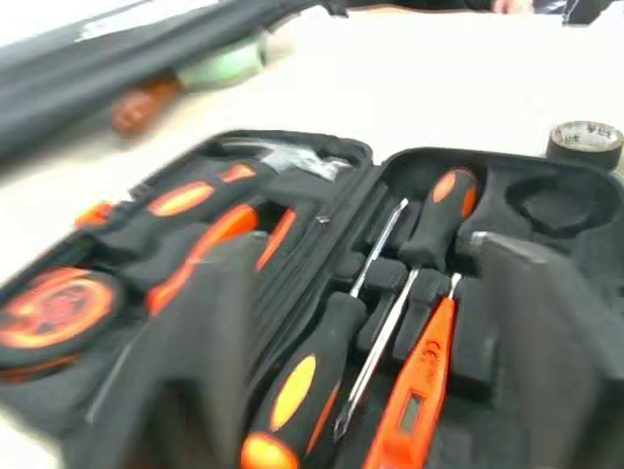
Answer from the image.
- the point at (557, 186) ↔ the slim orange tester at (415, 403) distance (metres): 0.17
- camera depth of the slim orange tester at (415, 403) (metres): 0.16
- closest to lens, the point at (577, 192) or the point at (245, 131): point at (577, 192)
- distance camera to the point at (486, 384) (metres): 0.17
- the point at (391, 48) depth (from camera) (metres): 0.59
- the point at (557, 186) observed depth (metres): 0.26
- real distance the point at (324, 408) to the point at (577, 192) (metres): 0.19
